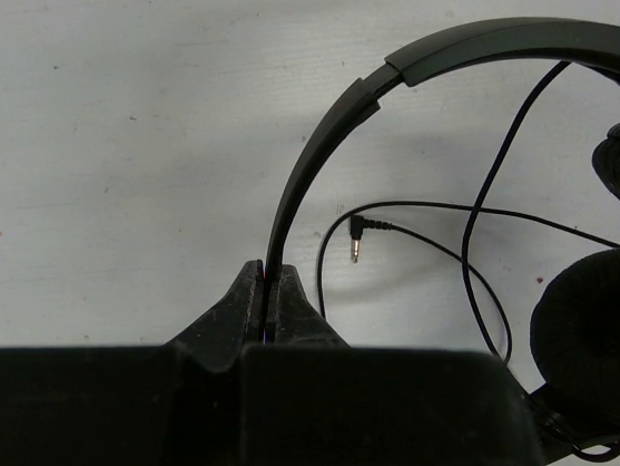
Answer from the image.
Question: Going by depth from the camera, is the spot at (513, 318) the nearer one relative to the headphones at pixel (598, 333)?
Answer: nope

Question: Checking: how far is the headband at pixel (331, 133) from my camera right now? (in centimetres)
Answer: Its depth is about 10.8 centimetres.

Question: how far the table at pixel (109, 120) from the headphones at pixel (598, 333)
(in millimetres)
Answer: roughly 246 millimetres

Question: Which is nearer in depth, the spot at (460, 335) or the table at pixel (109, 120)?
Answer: That's the table at pixel (109, 120).

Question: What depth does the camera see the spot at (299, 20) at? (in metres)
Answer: 0.229 metres or so.

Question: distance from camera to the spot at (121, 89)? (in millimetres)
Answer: That's 229 millimetres.

